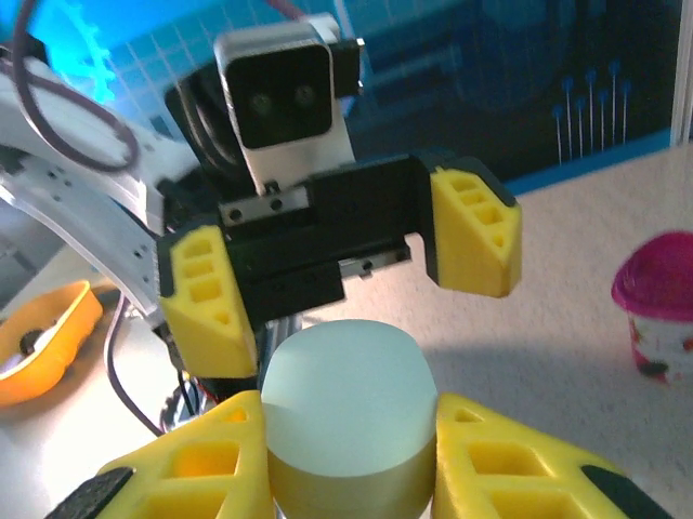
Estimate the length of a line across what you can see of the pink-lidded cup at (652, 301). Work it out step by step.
Real size ≈ 12.1 cm
Endpoints: (652, 240), (652, 376)
Apparent size = 376 - 240 = 136 px
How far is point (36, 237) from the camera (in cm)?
333.8
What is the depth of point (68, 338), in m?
0.706
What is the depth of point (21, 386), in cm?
63.8
